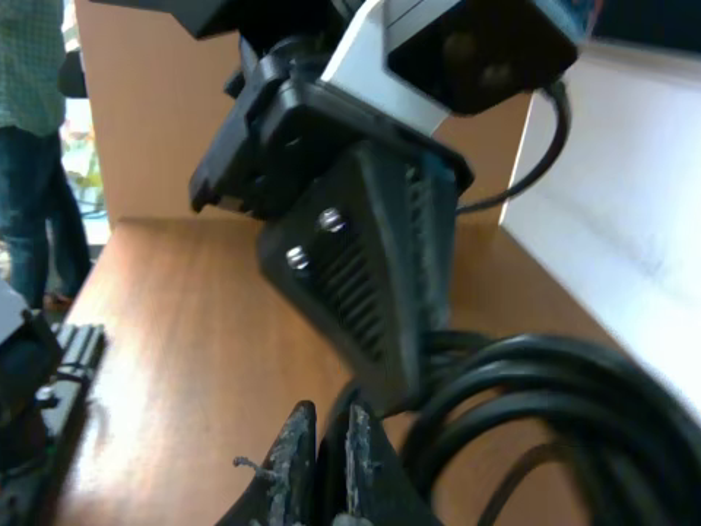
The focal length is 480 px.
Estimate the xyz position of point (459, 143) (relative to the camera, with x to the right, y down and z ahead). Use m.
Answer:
(0.224, -0.246, 0.984)

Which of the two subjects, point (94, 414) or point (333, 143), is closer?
point (333, 143)

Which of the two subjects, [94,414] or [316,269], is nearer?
[316,269]

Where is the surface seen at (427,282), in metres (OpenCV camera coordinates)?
(0.023, 0.006, 0.144)

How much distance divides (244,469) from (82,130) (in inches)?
94.70

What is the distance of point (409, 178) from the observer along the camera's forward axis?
0.517 ft

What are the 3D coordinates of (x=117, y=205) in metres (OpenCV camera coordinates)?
(-0.449, -0.111, 0.895)

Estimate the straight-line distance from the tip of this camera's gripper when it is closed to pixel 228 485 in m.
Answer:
0.42

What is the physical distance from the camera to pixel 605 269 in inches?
30.31

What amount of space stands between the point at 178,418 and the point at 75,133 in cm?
233.2

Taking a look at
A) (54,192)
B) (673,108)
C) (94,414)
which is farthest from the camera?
(54,192)

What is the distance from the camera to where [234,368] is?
23.46 inches

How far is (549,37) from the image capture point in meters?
0.13

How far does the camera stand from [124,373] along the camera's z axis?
0.57 m

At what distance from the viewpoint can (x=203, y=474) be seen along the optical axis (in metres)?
0.47

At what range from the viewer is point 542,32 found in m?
0.13

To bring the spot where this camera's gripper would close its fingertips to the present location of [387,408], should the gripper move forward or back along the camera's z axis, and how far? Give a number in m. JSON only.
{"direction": "forward", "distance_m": 0.039}

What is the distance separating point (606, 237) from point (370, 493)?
32.20 inches

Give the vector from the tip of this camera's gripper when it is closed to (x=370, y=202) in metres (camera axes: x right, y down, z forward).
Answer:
(0.009, -0.052, 0.045)

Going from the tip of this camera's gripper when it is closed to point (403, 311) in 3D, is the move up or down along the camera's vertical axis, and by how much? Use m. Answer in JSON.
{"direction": "up", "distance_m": 0.021}

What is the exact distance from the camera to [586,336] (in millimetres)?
742

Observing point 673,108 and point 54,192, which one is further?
point 54,192

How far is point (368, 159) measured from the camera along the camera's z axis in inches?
5.62

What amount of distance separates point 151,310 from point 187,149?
13.03 inches

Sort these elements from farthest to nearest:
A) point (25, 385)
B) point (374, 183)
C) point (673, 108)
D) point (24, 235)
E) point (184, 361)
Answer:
point (24, 235) > point (673, 108) > point (184, 361) > point (25, 385) > point (374, 183)

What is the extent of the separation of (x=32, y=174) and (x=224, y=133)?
5.104 feet

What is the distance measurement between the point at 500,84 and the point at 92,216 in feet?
7.98
